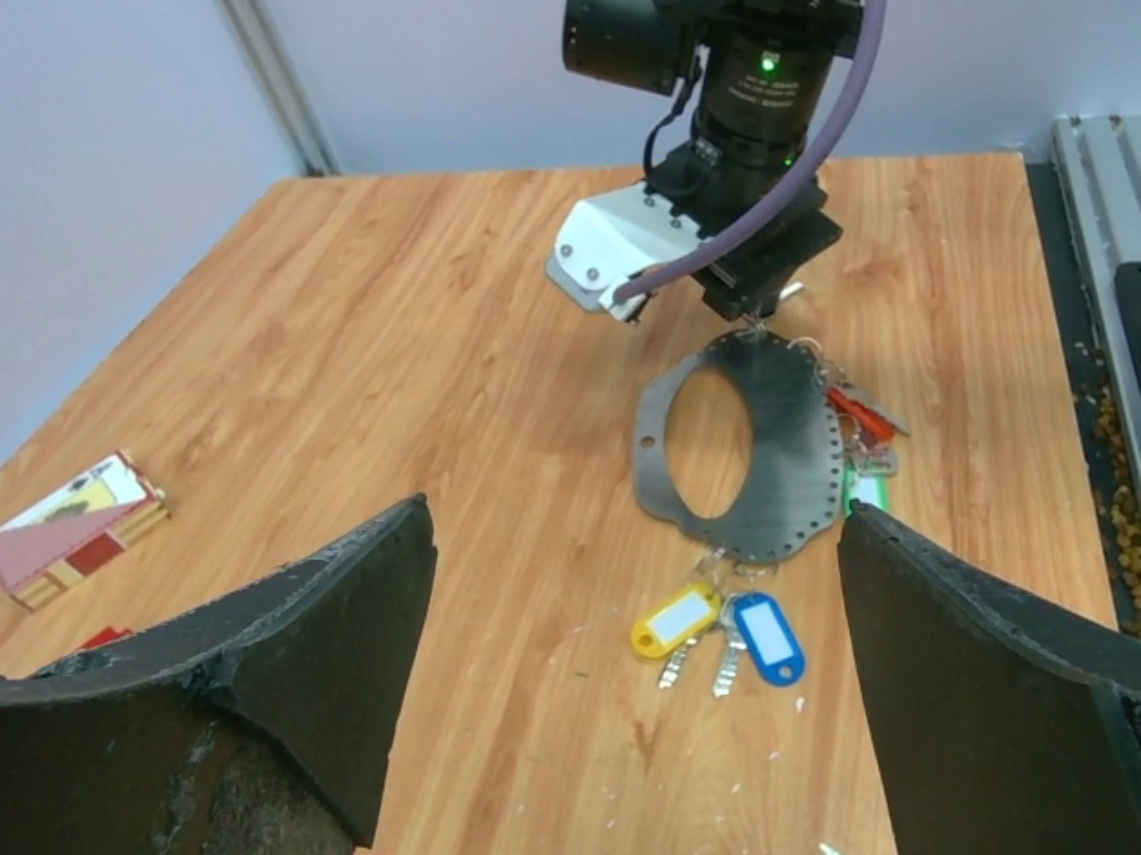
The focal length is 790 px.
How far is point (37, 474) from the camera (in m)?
0.542
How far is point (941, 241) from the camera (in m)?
0.564
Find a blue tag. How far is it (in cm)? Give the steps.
Pixel: (757, 609)
Edges: (746, 594), (790, 682)
Apparent span = sqrt((790 - 746)^2 + (682 - 594)^2) = 98 px
Physical span: about 4.6 cm
Depth = focal length * physical span / apparent span = 790 * 4.6 / 98 = 37.1 cm
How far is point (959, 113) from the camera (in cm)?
67.5
